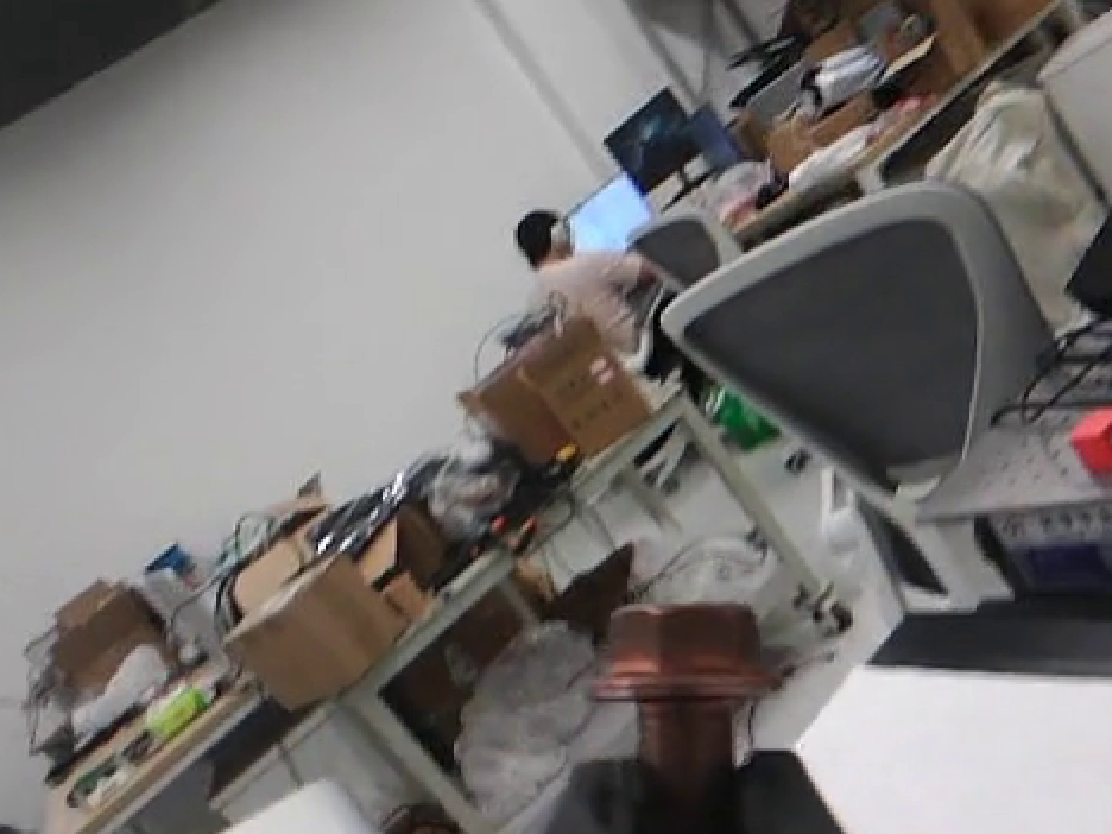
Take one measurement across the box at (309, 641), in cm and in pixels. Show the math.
True size ≈ 24.6 cm
Edges: (266, 685), (367, 584)
Size in the image = √((367 − 266)² + (685 − 584)²) = 143 px
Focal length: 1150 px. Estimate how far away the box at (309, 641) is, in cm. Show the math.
Depth = focal length × true size ÷ size in the image = 1150 × 24.6 ÷ 143 = 197.8 cm
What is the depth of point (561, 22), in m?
3.710
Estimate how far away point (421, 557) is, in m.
2.114
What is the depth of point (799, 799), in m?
0.105
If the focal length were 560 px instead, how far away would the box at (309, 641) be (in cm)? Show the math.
Depth = focal length × true size ÷ size in the image = 560 × 24.6 ÷ 143 = 96.3 cm
